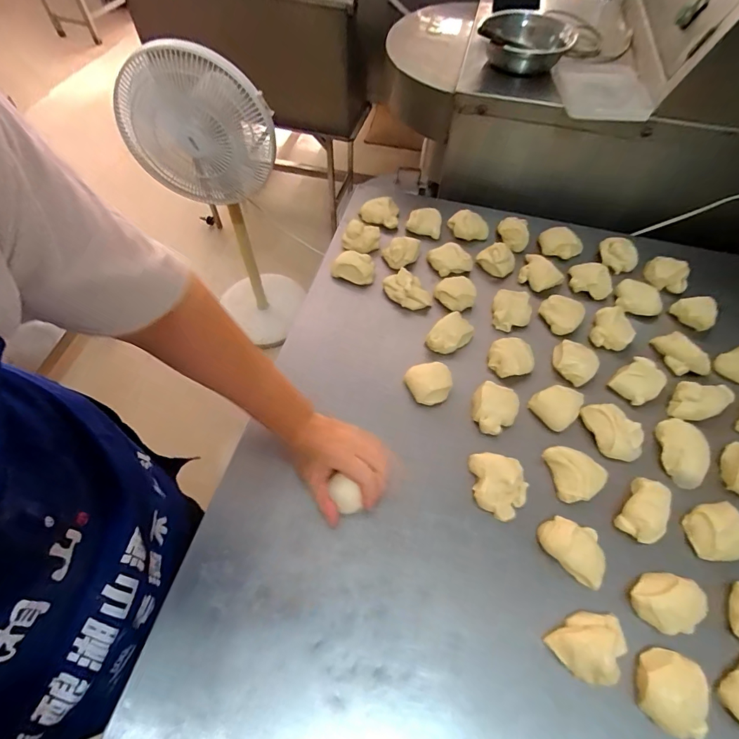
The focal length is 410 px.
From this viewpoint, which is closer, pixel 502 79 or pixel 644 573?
pixel 644 573

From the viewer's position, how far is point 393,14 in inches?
50.76

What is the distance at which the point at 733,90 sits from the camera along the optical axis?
1.936 feet

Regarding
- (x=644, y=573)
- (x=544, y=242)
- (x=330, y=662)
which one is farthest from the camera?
(x=544, y=242)

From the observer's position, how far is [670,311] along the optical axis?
0.652 metres

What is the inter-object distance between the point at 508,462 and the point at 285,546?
0.281 metres

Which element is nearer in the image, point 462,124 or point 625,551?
point 625,551

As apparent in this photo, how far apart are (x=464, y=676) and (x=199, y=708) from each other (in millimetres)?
260

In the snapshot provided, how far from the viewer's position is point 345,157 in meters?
1.878

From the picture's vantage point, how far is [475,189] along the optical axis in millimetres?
933

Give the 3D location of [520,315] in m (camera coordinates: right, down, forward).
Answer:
(0.230, -0.083, 0.625)

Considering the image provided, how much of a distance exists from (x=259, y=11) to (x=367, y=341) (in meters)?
1.212

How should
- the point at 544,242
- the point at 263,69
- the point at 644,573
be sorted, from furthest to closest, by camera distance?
the point at 263,69
the point at 544,242
the point at 644,573

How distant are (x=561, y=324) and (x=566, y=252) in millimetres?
173

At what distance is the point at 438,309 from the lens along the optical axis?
0.666 metres

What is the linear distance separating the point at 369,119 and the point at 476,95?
6.181ft

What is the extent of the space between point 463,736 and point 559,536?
0.704ft

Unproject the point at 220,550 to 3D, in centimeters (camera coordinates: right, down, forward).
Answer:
(-16.8, 20.4, 46.5)

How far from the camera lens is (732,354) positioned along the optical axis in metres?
0.602

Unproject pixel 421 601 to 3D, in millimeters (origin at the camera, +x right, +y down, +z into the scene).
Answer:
(55, 249, 441)

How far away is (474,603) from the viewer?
0.444 meters

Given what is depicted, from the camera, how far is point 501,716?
0.401 m
